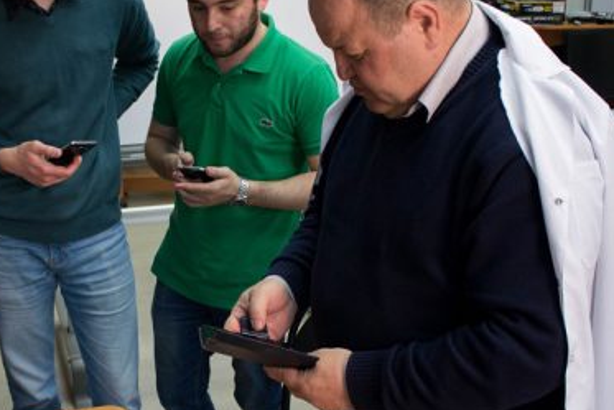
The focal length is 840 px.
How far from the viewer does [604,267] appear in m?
1.18

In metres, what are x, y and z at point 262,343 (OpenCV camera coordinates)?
(-0.07, 0.21, 1.24)

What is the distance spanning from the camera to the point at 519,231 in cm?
111

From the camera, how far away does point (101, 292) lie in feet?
6.48

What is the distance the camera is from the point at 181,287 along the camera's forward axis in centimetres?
202

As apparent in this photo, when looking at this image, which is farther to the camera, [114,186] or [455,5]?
[114,186]

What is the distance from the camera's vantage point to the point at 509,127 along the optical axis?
44.8 inches

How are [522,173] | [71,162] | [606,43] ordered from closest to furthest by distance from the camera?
1. [522,173]
2. [71,162]
3. [606,43]

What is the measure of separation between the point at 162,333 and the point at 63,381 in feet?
4.22

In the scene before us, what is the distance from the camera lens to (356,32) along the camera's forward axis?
1154 millimetres

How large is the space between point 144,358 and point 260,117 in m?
1.76

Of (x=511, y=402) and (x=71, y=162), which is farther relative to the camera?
(x=71, y=162)

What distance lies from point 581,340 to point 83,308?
124cm

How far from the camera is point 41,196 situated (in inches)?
72.9

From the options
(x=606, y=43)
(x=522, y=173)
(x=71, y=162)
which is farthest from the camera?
(x=606, y=43)

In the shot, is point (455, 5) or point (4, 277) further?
point (4, 277)

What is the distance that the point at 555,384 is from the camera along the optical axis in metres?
1.17

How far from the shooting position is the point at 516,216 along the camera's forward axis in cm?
111

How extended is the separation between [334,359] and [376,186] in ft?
0.87

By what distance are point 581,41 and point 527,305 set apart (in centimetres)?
417

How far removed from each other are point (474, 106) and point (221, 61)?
3.01 feet

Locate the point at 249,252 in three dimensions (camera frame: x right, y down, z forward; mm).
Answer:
(-137, 113, 1973)

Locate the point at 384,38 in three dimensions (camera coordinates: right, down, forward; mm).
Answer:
(103, -225, 1160)
